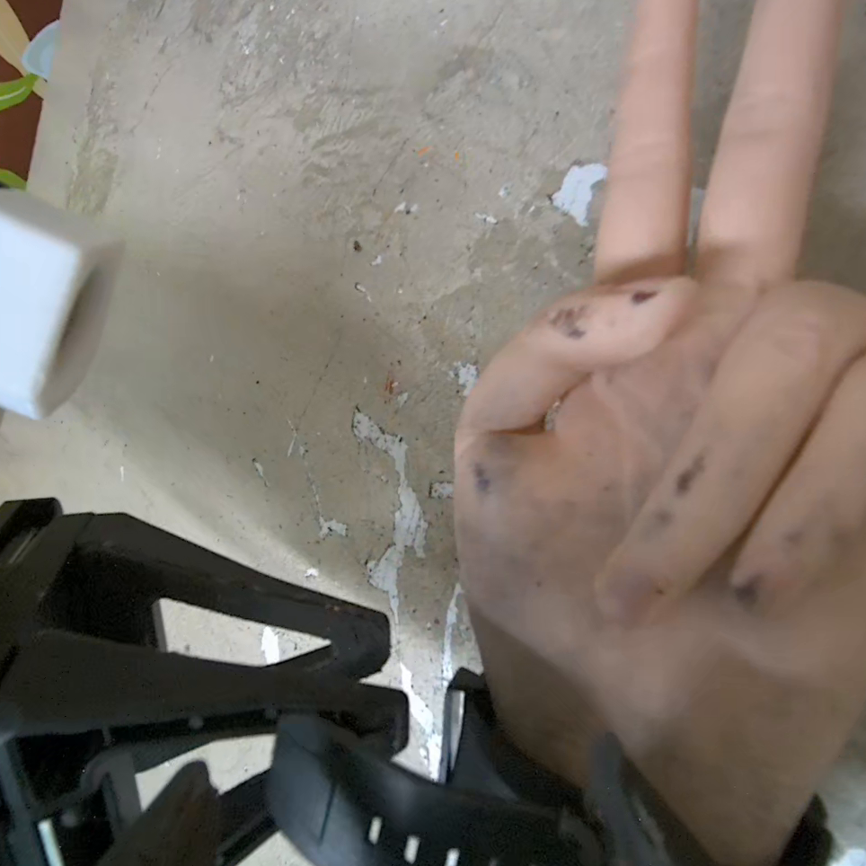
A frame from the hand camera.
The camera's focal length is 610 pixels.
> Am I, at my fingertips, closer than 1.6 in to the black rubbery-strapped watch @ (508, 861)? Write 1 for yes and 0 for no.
1
